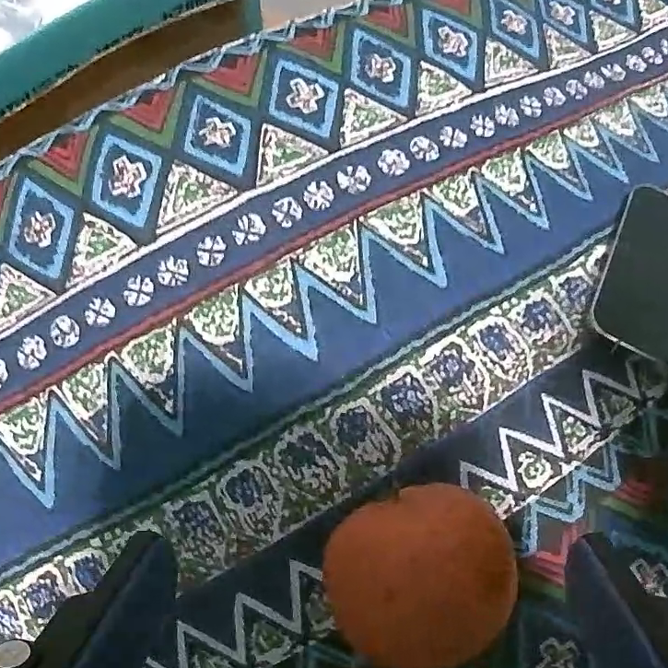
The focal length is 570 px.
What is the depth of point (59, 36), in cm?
27.9
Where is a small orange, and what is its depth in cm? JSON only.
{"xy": [419, 567], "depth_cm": 11.2}
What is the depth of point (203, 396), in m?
0.166
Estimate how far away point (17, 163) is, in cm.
17.4
